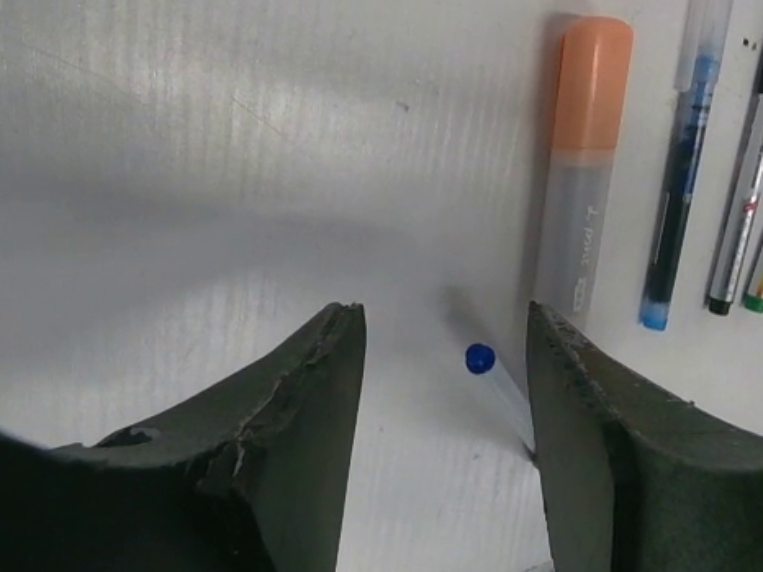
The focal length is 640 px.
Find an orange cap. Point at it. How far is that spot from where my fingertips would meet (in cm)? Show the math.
Where the fingertips would meet: at (443, 317), depth ≈ 14.9 cm
Orange cap: at (596, 43), depth ≈ 19.4 cm
Ahead = object depth - fingertip depth = 19.4 - 14.9 = 4.5 cm
Right of the fingertips ≈ 4.7 cm
Down from the fingertips ≈ -7.7 cm
Straight-line distance = √(ahead² + right² + down²) = √(4.5² + 4.7² + (-7.7)²) = 10.1 cm
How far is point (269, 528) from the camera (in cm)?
7.4
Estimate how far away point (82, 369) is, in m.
0.151
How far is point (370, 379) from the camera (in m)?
0.199
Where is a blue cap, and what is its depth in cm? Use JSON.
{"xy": [480, 356], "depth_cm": 21.1}
